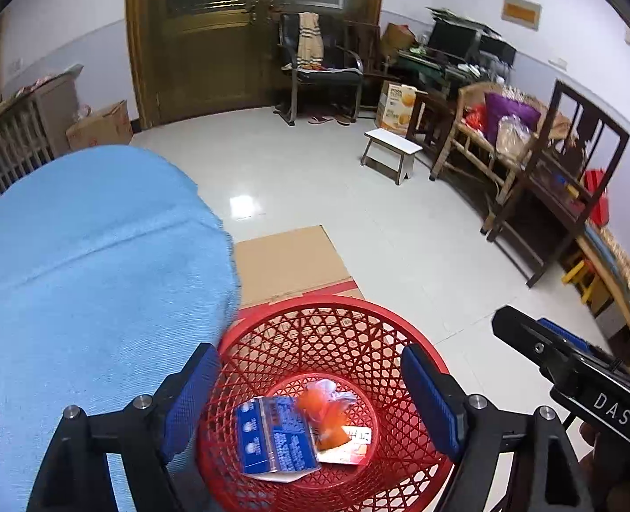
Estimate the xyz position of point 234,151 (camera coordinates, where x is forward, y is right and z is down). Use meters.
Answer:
(1.667, -0.530, -0.709)

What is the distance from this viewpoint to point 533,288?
109.6cm

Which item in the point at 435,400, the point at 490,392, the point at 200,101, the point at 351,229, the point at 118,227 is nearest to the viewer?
the point at 435,400

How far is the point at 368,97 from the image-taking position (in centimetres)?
231.3

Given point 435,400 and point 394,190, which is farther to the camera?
point 394,190

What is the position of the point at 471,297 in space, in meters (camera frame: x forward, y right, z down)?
(1.023, 0.679, 0.169)

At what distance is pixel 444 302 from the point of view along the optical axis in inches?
39.33

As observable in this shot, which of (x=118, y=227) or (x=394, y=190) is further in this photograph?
(x=394, y=190)

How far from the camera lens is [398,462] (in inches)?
7.59

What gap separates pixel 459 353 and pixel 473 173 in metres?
1.260

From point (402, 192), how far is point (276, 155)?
815 millimetres

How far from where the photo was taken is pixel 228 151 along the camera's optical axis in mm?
1661

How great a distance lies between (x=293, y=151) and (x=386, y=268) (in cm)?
105.3

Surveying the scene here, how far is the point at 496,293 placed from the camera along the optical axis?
3.450ft

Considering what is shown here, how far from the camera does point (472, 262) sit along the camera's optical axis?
116.6cm

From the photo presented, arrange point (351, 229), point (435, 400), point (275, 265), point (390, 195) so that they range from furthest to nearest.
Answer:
point (390, 195)
point (351, 229)
point (275, 265)
point (435, 400)

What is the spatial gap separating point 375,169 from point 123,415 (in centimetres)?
172.6

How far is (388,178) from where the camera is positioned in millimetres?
1561

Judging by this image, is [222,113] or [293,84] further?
[222,113]

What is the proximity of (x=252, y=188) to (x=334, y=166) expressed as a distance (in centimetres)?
53.4

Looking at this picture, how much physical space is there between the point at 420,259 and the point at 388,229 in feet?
0.708

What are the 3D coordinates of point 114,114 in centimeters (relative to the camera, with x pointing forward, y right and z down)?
(145.5, -152.5, -114.1)

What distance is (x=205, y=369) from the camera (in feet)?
0.315
